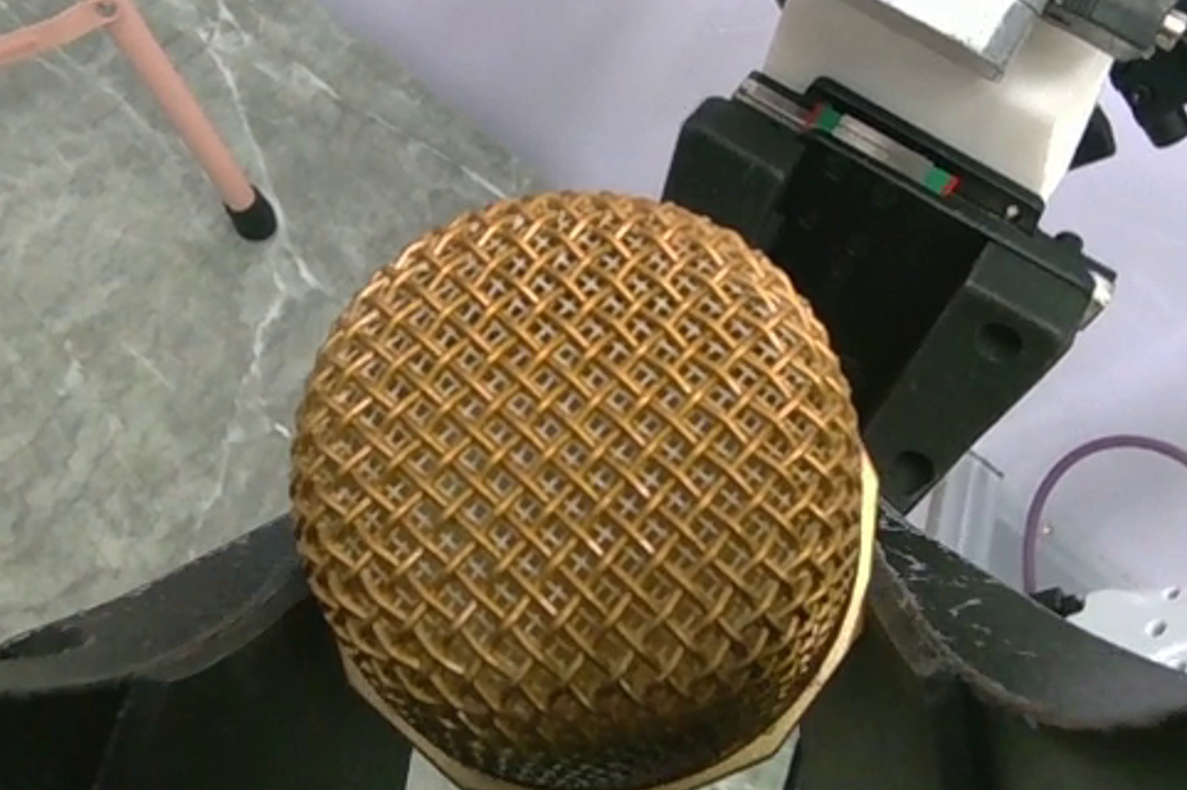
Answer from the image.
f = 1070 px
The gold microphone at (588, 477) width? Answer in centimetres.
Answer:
Approx. 4.7 centimetres.
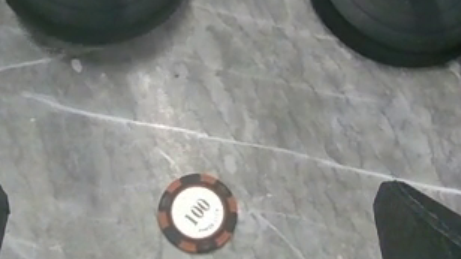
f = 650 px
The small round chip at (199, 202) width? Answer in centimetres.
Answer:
Approx. 4.0 centimetres.
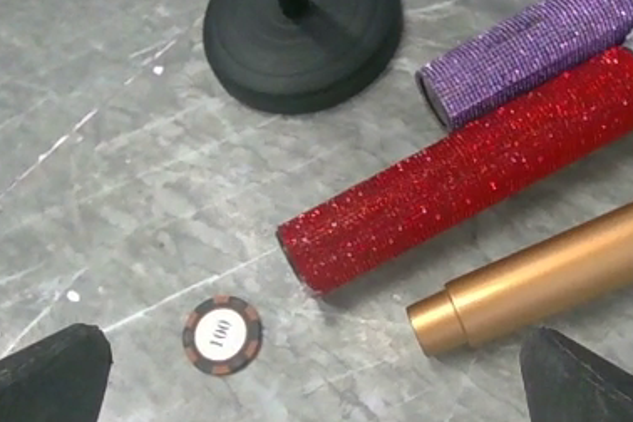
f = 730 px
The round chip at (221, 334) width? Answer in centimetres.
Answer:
Approx. 4.1 centimetres.
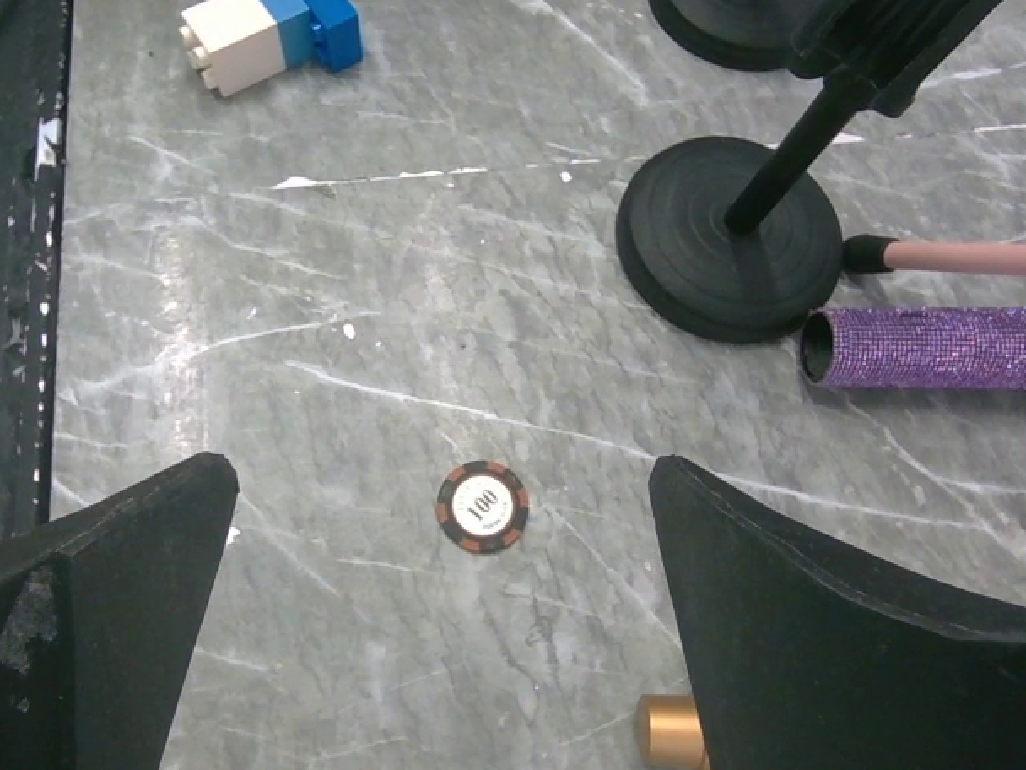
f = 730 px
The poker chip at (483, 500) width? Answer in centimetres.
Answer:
Approx. 4.1 centimetres.
